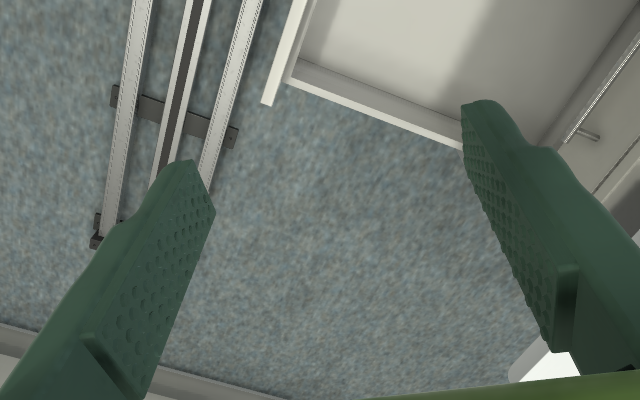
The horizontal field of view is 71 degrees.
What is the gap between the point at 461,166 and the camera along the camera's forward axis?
1208mm

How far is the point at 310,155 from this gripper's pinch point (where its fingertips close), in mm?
1068

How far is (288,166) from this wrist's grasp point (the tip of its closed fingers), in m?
1.09

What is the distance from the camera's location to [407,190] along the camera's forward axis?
125.3cm

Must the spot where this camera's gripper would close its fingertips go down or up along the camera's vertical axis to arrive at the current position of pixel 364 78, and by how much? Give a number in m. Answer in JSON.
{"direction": "up", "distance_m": 0.196}

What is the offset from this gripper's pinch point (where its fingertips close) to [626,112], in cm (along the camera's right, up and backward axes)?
(38.4, 9.7, -42.5)

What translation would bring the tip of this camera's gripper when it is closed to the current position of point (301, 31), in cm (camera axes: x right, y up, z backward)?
(-2.9, 22.3, -48.9)

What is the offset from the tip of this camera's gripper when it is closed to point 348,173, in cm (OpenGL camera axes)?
(7.5, 5.9, -108.7)

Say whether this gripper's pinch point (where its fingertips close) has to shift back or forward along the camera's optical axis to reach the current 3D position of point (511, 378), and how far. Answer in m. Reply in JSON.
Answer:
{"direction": "forward", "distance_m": 0.387}

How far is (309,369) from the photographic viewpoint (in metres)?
1.67

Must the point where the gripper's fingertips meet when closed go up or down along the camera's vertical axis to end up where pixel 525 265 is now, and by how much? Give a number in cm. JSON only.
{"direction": "down", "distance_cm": 2.6}

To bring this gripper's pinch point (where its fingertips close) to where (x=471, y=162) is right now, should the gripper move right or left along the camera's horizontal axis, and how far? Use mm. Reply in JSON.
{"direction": "right", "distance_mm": 39}

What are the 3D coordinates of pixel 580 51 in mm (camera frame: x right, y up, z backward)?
(428, 244, -743)

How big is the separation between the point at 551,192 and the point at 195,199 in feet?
0.32

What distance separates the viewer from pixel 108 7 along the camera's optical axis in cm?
103.2

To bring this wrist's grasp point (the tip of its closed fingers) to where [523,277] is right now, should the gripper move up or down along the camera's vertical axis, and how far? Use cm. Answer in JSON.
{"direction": "down", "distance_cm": 3.0}

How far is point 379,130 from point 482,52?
43.4cm

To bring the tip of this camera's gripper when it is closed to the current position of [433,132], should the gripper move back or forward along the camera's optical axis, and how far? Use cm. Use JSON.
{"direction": "forward", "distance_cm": 56.1}

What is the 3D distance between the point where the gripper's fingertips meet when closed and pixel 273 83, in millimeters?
527

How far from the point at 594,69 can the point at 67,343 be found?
2.842ft
